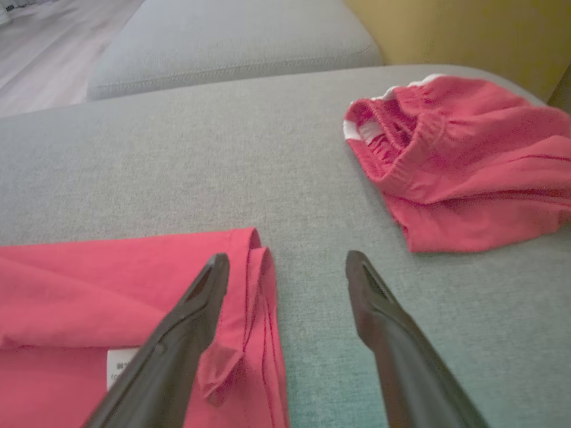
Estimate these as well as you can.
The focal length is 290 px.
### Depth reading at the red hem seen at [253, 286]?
approximately 0.152 m

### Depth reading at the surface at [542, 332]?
approximately 0.149 m

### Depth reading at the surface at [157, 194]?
approximately 0.222 m

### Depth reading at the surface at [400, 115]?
approximately 0.236 m

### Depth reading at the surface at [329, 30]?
approximately 0.553 m

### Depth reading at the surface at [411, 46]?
approximately 0.519 m

